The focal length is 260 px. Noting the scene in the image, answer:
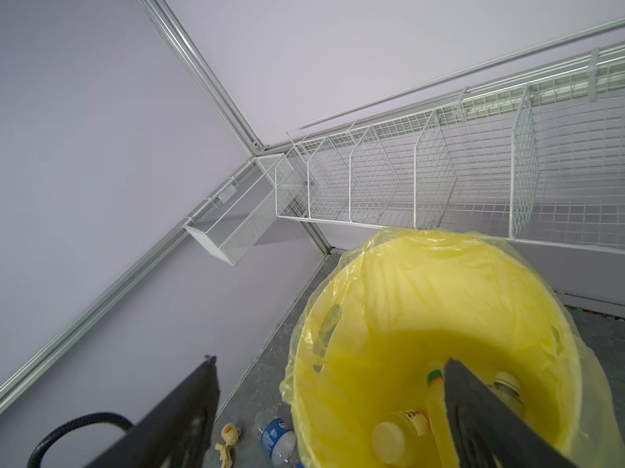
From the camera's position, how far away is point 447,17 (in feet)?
0.967

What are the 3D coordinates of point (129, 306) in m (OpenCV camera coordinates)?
(-0.408, 0.152, 0.627)

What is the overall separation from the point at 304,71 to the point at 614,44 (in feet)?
1.363

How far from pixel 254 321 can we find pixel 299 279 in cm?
19.5

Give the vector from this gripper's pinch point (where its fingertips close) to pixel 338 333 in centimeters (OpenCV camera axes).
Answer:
(3.3, 8.3, 27.7)

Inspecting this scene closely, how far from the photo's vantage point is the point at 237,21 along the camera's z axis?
502 mm

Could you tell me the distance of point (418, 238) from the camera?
0.326m

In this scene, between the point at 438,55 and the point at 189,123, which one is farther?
the point at 189,123

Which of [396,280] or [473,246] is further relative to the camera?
[396,280]

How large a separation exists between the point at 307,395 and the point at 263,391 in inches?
18.52

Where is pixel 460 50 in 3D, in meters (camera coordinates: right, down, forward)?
(0.186, -0.215, 0.309)

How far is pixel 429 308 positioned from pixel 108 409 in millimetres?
709

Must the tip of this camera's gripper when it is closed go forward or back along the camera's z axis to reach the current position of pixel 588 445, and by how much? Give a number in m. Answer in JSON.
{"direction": "forward", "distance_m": 0.050}

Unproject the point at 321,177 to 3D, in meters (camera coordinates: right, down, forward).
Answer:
(0.026, -0.140, 0.681)

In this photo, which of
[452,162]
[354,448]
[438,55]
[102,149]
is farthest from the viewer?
[102,149]

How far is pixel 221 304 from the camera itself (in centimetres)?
75.6

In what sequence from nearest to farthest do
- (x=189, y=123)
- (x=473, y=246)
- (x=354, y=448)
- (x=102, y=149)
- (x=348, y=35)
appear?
(x=473, y=246), (x=354, y=448), (x=348, y=35), (x=102, y=149), (x=189, y=123)

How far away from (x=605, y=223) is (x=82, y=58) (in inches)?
37.58

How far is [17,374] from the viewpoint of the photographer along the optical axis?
52.1 cm

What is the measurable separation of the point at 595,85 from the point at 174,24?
767mm

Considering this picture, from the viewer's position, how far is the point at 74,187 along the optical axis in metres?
0.559

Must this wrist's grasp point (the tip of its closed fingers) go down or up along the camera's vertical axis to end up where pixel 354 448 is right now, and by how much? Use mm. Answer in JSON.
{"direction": "down", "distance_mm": 177}

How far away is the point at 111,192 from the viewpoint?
0.593m

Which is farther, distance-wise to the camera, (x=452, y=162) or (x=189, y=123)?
(x=189, y=123)

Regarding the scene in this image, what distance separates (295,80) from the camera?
20.14 inches

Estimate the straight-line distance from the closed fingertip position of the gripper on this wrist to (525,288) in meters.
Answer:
0.250

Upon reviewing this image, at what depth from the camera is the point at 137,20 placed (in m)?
0.593
